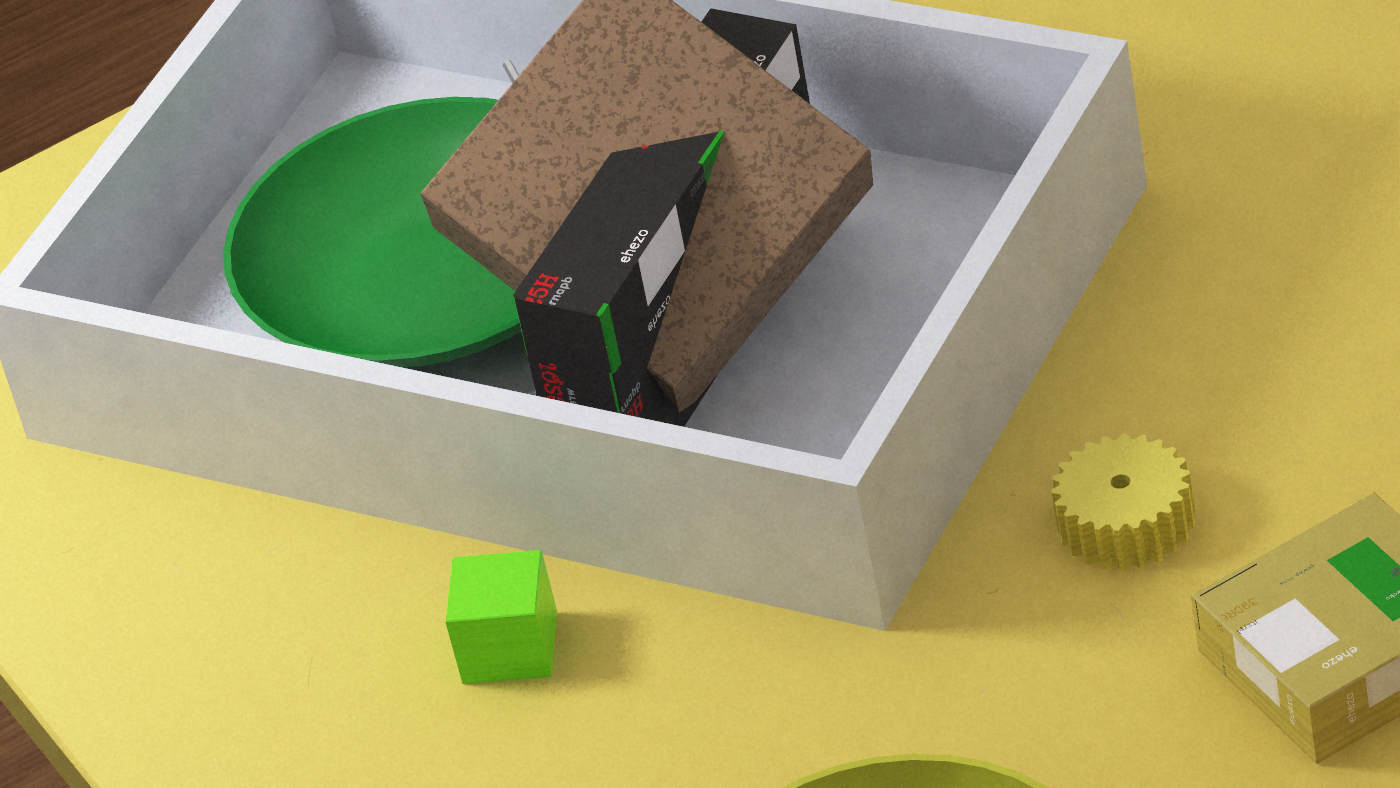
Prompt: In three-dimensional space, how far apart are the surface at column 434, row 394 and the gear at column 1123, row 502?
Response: 0.26 m

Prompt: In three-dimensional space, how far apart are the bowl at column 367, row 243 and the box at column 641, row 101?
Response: 0.18 m

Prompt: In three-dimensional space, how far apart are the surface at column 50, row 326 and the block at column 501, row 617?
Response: 0.24 m

